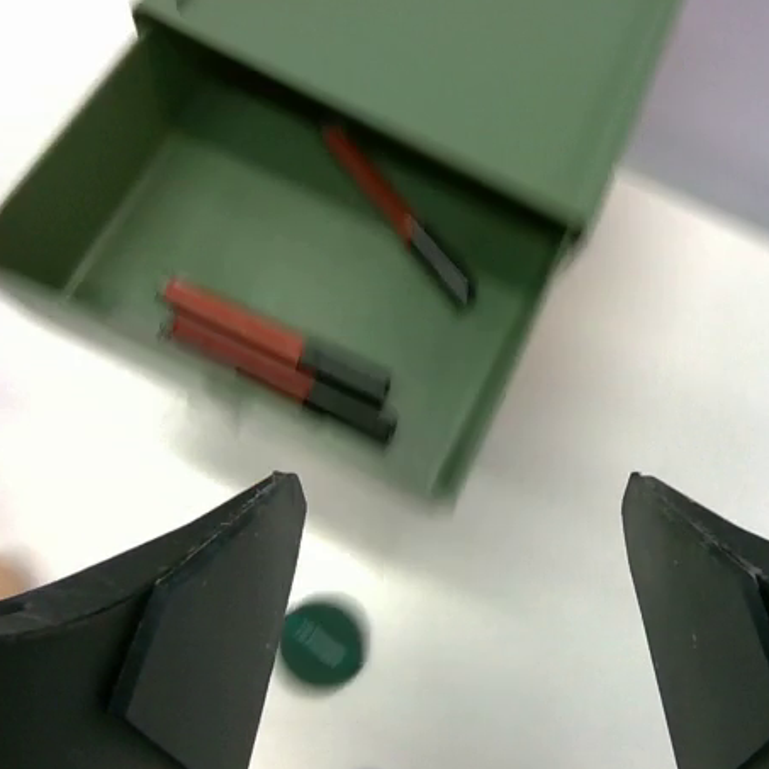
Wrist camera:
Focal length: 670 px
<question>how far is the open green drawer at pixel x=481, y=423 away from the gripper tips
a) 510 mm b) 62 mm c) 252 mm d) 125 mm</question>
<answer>d)</answer>
